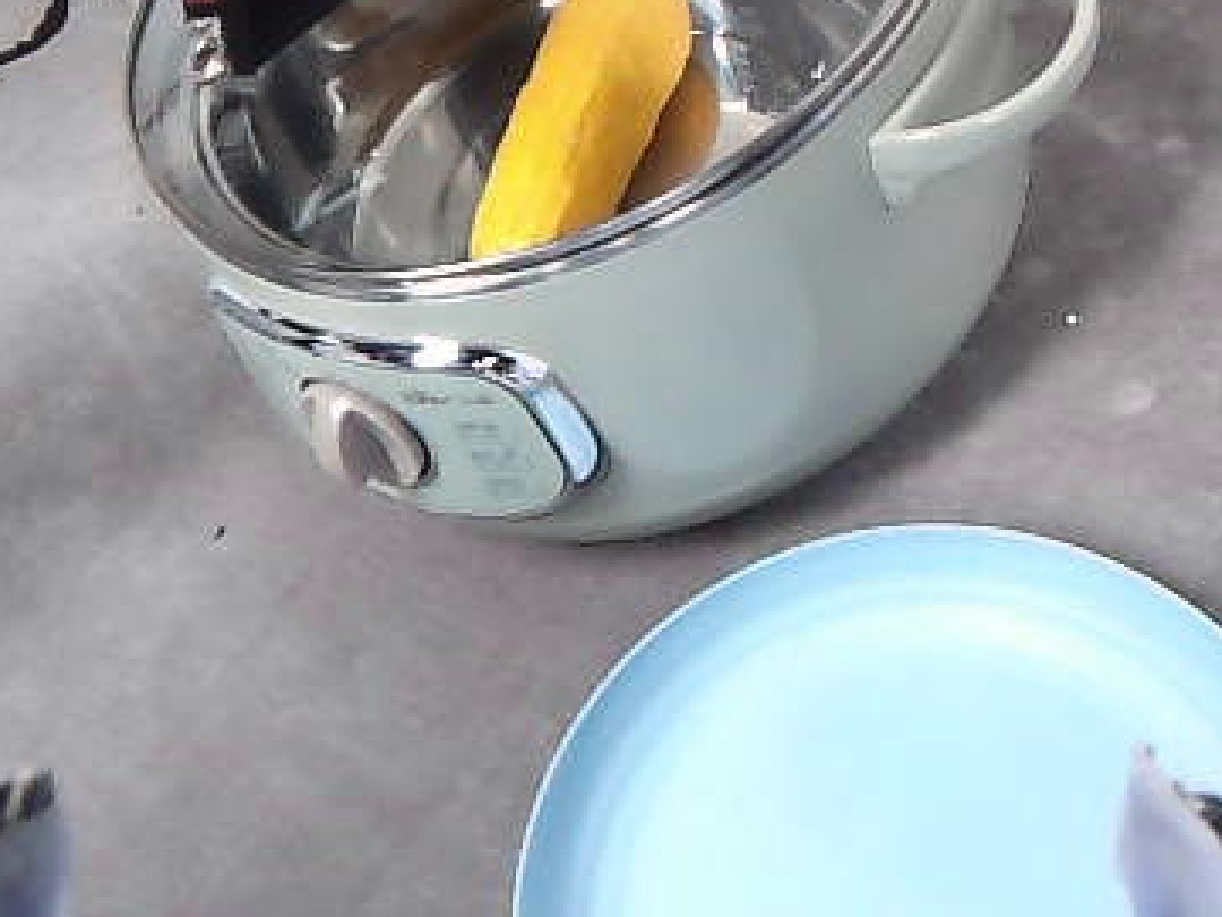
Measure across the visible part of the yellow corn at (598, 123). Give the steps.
Real span ≈ 4.1 cm
Edges: (523, 88), (646, 146)
Apparent span = √((646 − 523)² + (146 − 88)²) = 136 px
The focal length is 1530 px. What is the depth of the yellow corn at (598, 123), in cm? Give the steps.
Distance = focal length × real span / apparent span = 1530 × 4.1 / 136 = 46.1 cm
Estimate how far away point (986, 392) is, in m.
0.458
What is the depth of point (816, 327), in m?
0.388
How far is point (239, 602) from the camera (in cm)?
51.0
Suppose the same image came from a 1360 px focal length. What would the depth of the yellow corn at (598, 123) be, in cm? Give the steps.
Distance = focal length × real span / apparent span = 1360 × 4.1 / 136 = 41.0 cm
